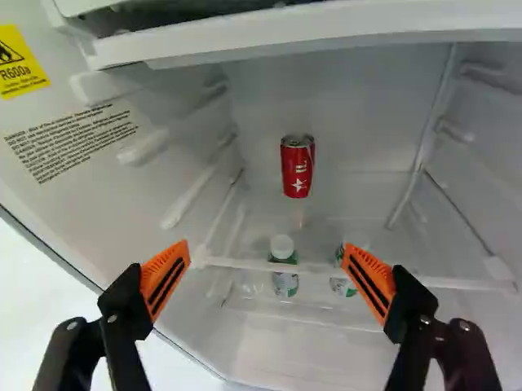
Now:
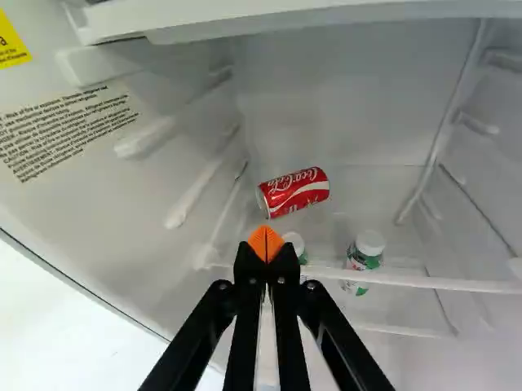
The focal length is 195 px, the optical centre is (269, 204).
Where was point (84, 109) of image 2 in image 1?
[92, 123]
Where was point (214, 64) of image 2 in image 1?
[210, 80]
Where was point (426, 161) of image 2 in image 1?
[412, 167]
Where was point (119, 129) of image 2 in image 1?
[121, 140]
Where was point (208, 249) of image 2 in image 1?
[202, 249]
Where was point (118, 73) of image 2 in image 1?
[122, 92]
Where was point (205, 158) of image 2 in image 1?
[201, 165]
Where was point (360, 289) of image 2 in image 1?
[349, 290]
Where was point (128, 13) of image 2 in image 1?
[129, 46]
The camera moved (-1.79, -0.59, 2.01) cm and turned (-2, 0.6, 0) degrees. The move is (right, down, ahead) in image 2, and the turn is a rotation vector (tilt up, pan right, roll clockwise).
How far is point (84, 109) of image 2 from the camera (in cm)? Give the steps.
Same point in image 1: (92, 123)
Lens distortion: small
Without the rotation = (92, 123) rotated by (2, -0.6, 0) degrees = (85, 114)
Disparity in y = 114 - 109 = 5 px, too small to triangulate
Depth ≈ 12.1 cm
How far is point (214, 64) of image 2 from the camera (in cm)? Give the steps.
Same point in image 1: (210, 80)
Lens distortion: small
Without the rotation = (210, 80) rotated by (2, -0.6, 0) degrees = (206, 70)
Disparity in x = 206 - 214 = -8 px, too small to triangulate
Depth ≈ 27.6 cm
